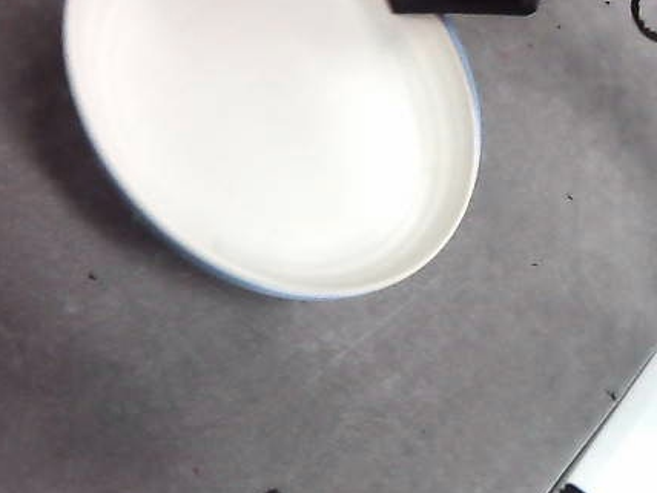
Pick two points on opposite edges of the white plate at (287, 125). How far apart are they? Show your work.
Actual span ≈ 21.8 cm
Opposite edges: (89, 134), (478, 134)
Span in pixels = 478 - 89 = 389 px
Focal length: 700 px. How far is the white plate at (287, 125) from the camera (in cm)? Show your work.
Depth = focal length · actual span / span in pixels = 700 · 21.8 / 389 = 39.2 cm
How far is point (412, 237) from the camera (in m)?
0.413
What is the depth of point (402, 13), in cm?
41.0
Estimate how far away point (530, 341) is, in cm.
46.6
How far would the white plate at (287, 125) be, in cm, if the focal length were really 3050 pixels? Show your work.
Depth = focal length · actual span / span in pixels = 3050 · 21.8 / 389 = 170.9 cm
